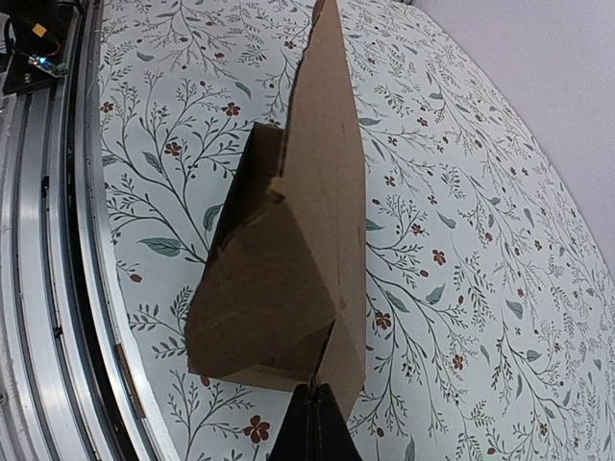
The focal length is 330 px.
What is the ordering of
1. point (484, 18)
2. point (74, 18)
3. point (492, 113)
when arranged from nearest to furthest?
point (74, 18) < point (492, 113) < point (484, 18)

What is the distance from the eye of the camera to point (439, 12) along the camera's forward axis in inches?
24.86

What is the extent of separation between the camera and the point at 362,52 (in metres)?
0.448

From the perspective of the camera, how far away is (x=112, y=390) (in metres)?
0.179

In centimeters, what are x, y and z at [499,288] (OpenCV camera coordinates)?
(21.1, 6.7, 31.8)

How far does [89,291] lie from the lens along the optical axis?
0.660 feet

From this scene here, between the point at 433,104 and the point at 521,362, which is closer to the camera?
the point at 521,362

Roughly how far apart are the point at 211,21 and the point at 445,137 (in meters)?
0.360

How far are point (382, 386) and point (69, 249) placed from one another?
0.270 m

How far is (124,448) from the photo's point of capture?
0.161 m

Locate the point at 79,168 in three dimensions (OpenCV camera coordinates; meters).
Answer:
(-0.201, -0.052, 0.235)

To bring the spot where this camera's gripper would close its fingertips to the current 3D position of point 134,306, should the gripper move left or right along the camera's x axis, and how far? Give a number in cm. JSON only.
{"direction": "left", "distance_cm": 12.4}

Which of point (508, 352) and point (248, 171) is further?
point (508, 352)

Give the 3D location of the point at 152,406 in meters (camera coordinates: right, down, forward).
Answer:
(-0.104, 0.119, 0.179)

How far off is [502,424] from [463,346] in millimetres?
99

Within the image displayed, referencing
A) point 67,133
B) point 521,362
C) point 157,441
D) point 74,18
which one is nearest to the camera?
point 157,441

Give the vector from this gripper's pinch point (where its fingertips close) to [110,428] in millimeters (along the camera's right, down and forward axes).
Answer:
(-134, 82, 70)

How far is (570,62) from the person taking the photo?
41.8 cm

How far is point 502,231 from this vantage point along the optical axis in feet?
1.184

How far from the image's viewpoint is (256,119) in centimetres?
31.5

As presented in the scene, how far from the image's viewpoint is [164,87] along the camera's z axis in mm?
299

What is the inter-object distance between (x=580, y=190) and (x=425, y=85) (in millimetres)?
370

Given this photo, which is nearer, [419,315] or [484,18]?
[419,315]

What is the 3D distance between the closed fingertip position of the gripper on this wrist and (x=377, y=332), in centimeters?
17.1

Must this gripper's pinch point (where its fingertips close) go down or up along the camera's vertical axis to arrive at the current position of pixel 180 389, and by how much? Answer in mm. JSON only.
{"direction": "down", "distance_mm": 55}

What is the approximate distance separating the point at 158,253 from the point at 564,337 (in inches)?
18.66

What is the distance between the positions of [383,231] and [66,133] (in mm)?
324
